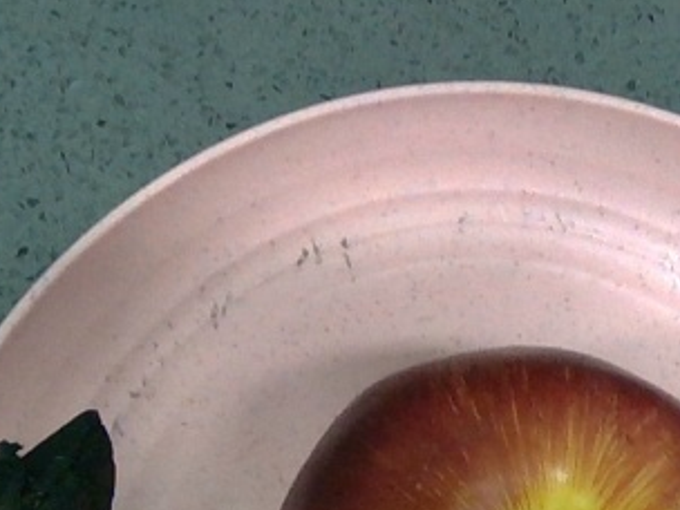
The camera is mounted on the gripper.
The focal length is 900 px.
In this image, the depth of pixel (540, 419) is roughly 11.6 cm.
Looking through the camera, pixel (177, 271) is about 18.7 cm away.
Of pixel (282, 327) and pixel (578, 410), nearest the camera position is pixel (578, 410).
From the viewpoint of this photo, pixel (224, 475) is 18.1 cm away.
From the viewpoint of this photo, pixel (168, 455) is 18.1 cm away.
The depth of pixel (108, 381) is 18.2 cm.
